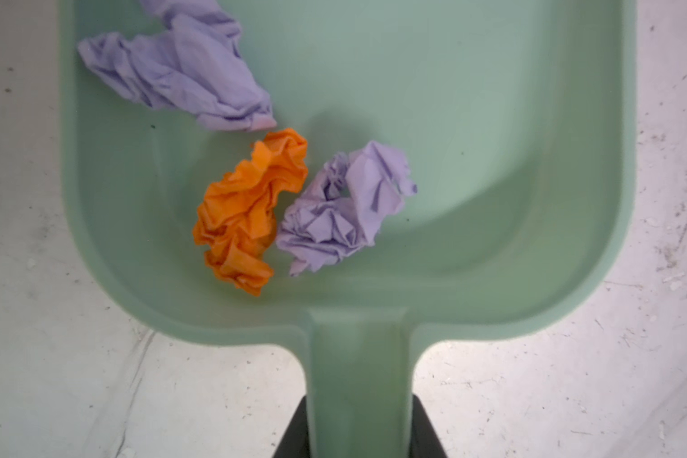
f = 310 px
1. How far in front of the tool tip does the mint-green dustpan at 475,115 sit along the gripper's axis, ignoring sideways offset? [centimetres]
Around 4cm forward.
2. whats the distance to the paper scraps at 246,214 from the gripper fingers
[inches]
About 3in.
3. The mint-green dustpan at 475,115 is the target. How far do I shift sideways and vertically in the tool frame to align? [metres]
It's 0.04m right and 0.08m up in the gripper's frame.
